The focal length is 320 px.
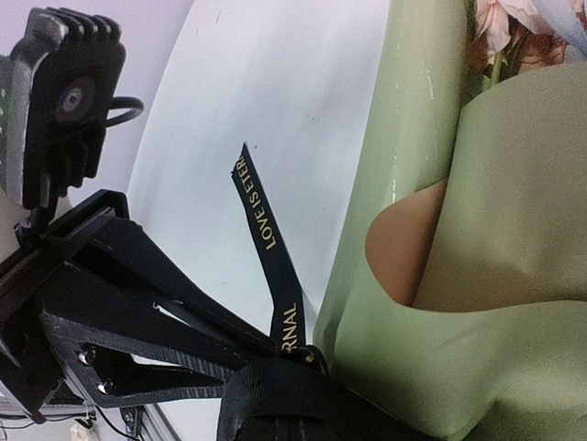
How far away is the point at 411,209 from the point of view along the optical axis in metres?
0.083

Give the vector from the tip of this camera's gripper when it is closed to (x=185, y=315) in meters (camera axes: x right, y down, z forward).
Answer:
(-0.040, -0.016, 0.016)

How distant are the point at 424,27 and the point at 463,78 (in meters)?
0.022

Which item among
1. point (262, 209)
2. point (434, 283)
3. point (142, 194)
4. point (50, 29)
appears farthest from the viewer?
point (142, 194)

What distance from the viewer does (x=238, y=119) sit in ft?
0.946

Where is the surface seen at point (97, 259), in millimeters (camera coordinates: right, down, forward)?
(-72, 15, 106)

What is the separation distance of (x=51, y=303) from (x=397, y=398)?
0.333 feet

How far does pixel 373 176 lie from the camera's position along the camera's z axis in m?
0.101

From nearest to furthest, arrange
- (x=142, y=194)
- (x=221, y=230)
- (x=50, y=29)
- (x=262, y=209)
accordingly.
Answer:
(x=50, y=29) → (x=262, y=209) → (x=221, y=230) → (x=142, y=194)

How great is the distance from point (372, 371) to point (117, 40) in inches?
4.50

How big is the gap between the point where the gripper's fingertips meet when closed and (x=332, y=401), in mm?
26

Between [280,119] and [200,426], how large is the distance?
0.303 meters

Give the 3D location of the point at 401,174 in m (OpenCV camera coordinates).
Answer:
(0.035, -0.014, 0.092)

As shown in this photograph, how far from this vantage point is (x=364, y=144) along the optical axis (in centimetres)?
10.8

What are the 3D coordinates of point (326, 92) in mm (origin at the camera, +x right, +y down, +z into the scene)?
(29, -92, 214)

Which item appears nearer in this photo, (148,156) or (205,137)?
(205,137)

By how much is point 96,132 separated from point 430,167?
10.7 cm

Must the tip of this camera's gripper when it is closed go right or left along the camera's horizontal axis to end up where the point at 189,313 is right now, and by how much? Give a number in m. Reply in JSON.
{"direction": "left", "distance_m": 0.038}

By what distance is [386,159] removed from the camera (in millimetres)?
96

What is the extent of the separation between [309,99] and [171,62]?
0.383 m

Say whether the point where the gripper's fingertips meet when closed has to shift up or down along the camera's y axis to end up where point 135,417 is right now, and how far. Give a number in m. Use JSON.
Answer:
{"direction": "down", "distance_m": 0.221}

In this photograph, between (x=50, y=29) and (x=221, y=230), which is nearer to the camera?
(x=50, y=29)

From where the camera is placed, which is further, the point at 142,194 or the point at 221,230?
the point at 142,194

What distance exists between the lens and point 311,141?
0.217m

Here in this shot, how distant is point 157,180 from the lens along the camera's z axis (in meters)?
0.415

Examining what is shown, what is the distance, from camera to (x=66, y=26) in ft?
0.173

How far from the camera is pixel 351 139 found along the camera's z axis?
19.2 centimetres
